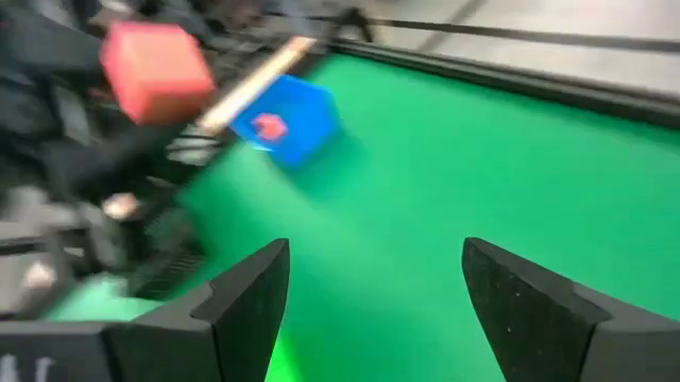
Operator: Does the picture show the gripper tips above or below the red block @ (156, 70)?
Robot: Below
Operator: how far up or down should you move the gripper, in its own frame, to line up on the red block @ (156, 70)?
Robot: Up by 5.3 cm
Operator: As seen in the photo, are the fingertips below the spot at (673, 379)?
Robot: No
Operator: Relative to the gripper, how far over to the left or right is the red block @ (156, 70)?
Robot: Left by 9.5 cm
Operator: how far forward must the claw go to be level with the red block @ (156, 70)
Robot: 6.8 cm
